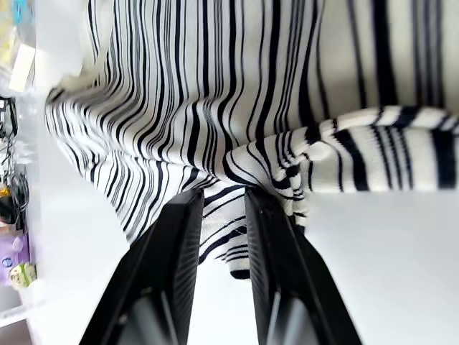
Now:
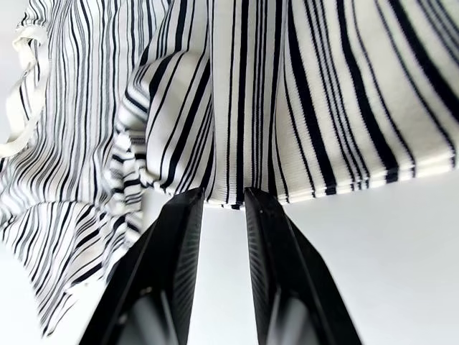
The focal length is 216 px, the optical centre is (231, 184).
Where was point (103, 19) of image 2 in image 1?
out of view
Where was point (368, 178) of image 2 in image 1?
moved
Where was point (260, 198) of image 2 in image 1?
on the gripper
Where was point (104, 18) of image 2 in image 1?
out of view
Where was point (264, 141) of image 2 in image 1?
moved
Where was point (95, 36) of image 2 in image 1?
out of view
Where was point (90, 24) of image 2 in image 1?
out of view
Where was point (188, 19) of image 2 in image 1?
out of view
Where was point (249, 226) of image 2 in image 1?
on the gripper
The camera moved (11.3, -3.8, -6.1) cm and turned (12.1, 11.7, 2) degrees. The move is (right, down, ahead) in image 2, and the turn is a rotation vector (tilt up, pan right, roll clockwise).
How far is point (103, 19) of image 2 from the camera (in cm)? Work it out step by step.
Match in image 1: out of view, so can't triangulate
Depth: about 17.1 cm
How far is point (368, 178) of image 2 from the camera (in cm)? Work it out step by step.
Match in image 1: it moved, so can't triangulate
Depth: about 7.9 cm
